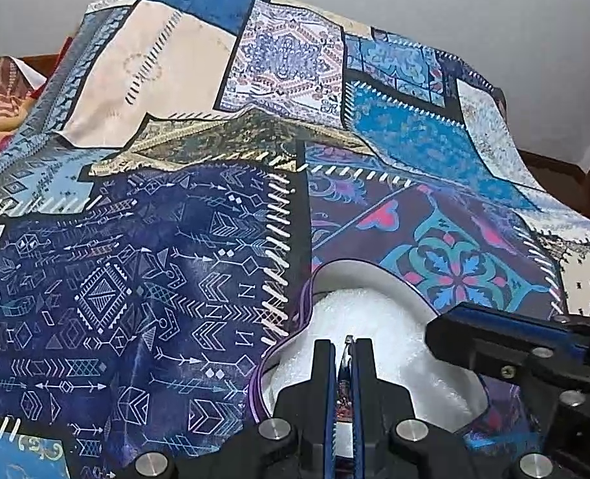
**Question:** Camera-to-point (125, 202) range (cm)? Reply in plain English.
**Answer:** Point (125, 202) sits about 23 centimetres away.

**Question:** Of point (582, 460) and point (262, 222), which has the smaller depth? Reply in plain English.
**Answer:** Point (582, 460), I think.

**Question:** Range to point (447, 221) (cm)? Reply in plain English.
**Answer:** It's roughly 26 centimetres from the lens.

**Question:** Given 300 centimetres, is point (460, 11) nearer the camera than that?
**Answer:** Yes

**Question:** How far back from the lens is point (439, 31) (cm)? Reply in plain English.
**Answer:** Approximately 129 centimetres.

**Question:** Find the distance between point (572, 437) and the camera. Give it in cm. Reply in plain English.
**Answer:** Point (572, 437) sits about 7 centimetres away.

**Question:** distance point (572, 437) and point (125, 202)
Give it in cm. Reply in plain English.
**Answer:** Roughly 24 centimetres in a straight line.

